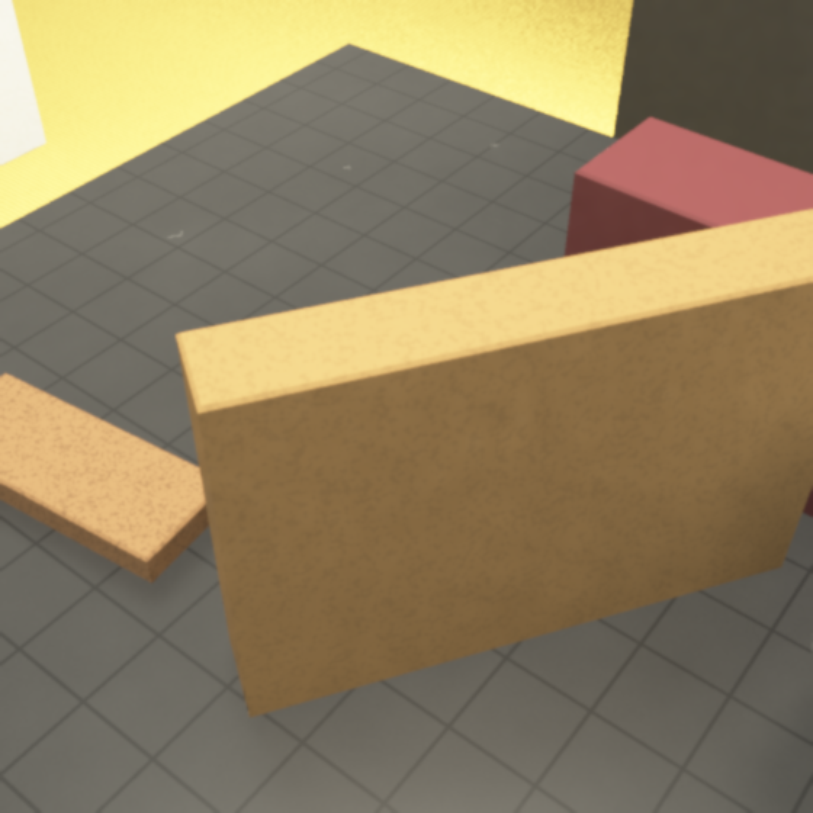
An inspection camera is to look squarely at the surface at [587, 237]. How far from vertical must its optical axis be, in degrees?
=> 90
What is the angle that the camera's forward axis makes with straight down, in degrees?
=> 47
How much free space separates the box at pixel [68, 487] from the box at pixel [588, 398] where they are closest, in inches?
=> 1.1
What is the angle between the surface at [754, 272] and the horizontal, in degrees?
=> 0
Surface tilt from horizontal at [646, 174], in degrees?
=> 0
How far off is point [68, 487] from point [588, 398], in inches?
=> 5.7
